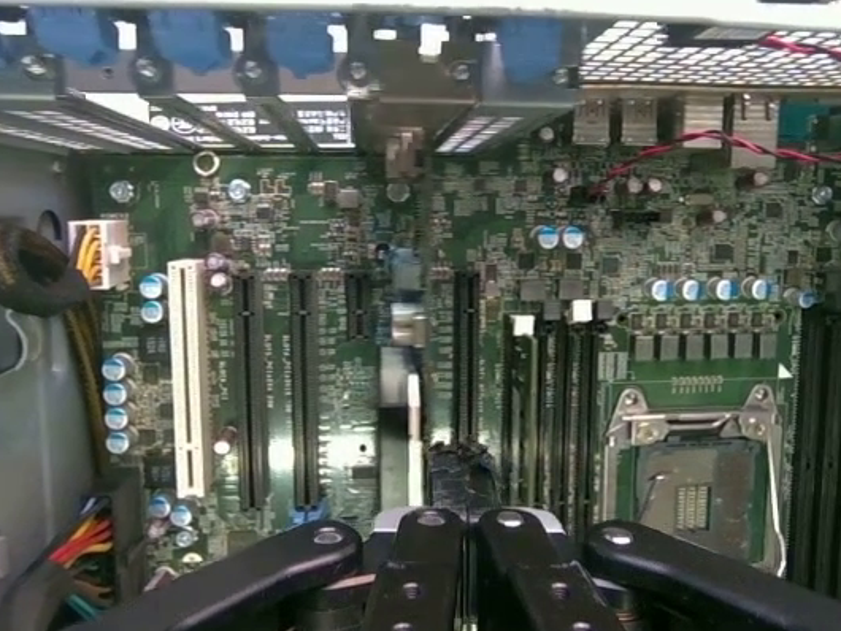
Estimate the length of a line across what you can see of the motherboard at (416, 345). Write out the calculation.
Real size ≈ 27.3 cm
Edges: (105, 345), (800, 347)
Apparent size = √((800 - 105)² + (347 - 345)²) = 695 px
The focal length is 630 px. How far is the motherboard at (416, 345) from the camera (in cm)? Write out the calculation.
Distance from the camera = focal length × real size / apparent size = 630 × 27.3 / 695 = 24.7 cm
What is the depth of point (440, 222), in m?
0.24
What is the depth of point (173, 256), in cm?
22.9
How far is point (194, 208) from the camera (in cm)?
22.8
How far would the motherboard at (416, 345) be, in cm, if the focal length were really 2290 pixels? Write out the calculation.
Distance from the camera = focal length × real size / apparent size = 2290 × 27.3 / 695 = 90.0 cm
